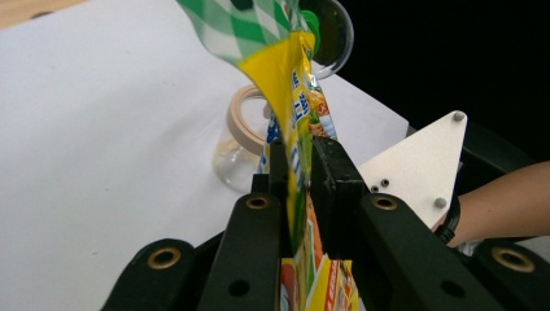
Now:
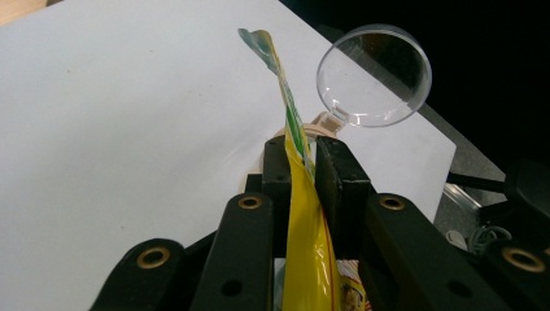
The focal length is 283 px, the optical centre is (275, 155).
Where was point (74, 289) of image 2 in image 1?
[64, 241]
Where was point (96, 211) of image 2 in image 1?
[83, 177]
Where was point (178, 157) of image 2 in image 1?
[156, 133]
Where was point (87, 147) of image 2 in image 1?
[72, 126]
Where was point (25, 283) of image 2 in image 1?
[17, 236]
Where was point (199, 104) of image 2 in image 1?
[173, 92]
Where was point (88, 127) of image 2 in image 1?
[73, 111]
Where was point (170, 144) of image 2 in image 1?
[148, 123]
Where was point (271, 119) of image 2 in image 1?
hidden
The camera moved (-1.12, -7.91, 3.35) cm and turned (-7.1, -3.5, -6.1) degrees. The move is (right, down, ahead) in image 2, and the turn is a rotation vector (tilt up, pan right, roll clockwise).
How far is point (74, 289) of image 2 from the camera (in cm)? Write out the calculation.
In image 1: (64, 241)
Lens distortion: small
Corrected for the turn = (64, 241) rotated by (7.1, 3.5, 6.1) degrees = (89, 181)
Shift in y = 181 - 289 = -108 px
Pixels from centre = 181 - 155 = 26 px
Depth = (focal length * move down - pixels from centre * move ahead) / shift = (283 * (-7.91) - 26 * 3.35) / (-108) = (-2238.53 - 87.1) / (-108) = -2325.63 / (-108) = 21.5 cm
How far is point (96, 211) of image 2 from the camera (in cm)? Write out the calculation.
In image 1: (83, 177)
Lens distortion: small
Corrected for the turn = (83, 177) rotated by (7.1, 3.5, 6.1) degrees = (107, 123)
Shift in y = 123 - 211 = -88 px
Pixels from centre = 123 - 155 = -32 px
Depth = (focal length * move down - pixels from centre * move ahead) / shift = (283 * (-7.91) - (-32) * 3.35) / (-88) = (-2238.53 - (-107.2)) / (-88) = -2131.33 / (-88) = 24.2 cm
